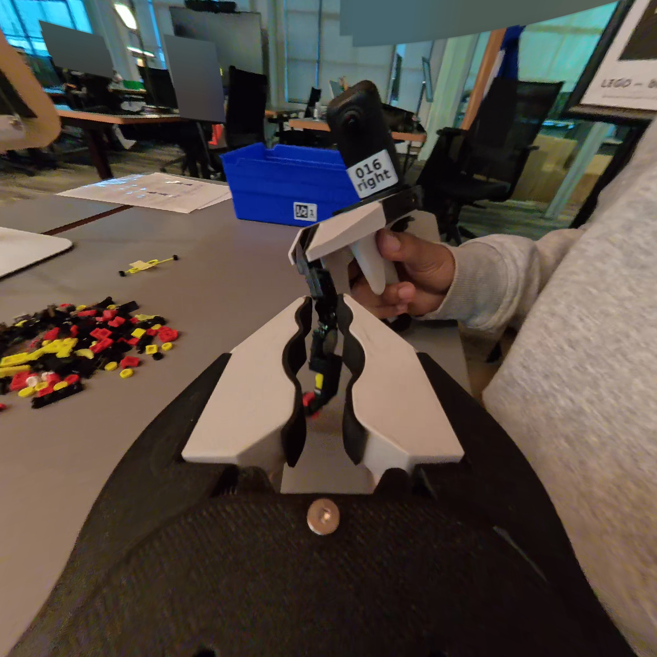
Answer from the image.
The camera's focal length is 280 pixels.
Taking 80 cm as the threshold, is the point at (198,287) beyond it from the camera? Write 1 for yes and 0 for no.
0

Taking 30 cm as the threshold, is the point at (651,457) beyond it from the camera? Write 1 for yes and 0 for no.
0

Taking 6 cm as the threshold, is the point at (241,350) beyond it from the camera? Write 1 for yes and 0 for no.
1

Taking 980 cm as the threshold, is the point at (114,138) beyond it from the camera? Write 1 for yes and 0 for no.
0

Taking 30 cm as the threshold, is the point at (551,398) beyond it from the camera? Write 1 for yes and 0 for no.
0

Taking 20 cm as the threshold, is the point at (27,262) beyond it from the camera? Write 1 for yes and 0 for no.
1

